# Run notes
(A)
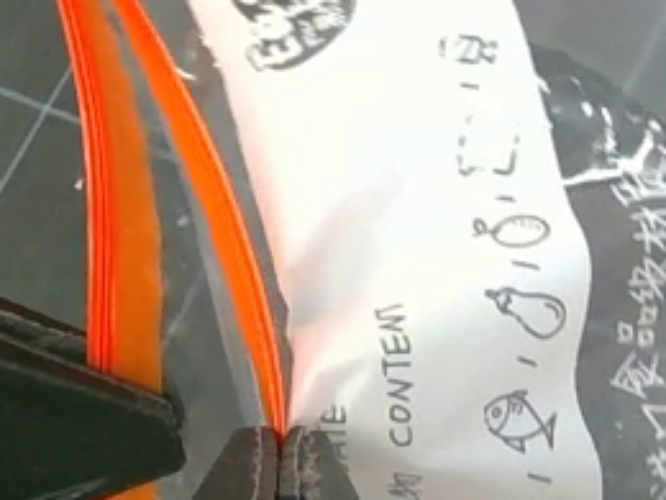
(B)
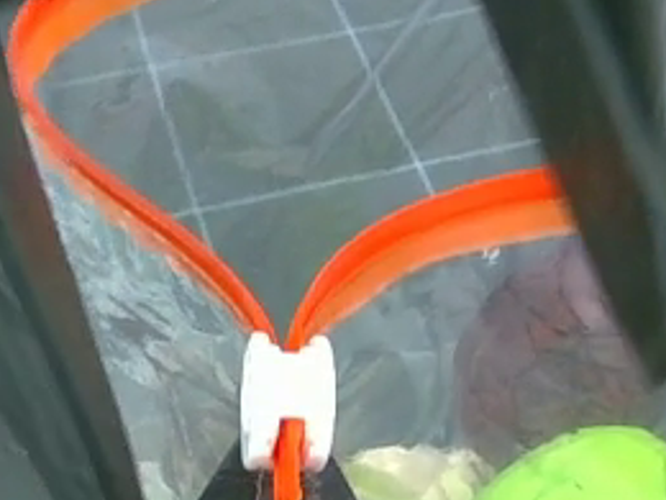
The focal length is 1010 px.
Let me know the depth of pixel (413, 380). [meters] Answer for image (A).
Looks like 0.137m.
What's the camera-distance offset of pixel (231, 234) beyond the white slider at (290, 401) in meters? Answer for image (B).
Close to 0.337m.
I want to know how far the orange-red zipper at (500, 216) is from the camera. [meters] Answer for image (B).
Roughly 0.139m.
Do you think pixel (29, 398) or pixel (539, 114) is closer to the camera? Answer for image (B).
Pretty sure it's pixel (29, 398).
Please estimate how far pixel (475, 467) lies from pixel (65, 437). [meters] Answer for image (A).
The distance is about 0.066m.
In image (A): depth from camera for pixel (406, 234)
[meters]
Somewhere near 0.141m.
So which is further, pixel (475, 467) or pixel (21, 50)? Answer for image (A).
Pixel (21, 50) is the more distant one.
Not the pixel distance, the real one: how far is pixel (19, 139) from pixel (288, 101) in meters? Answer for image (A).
~0.281m
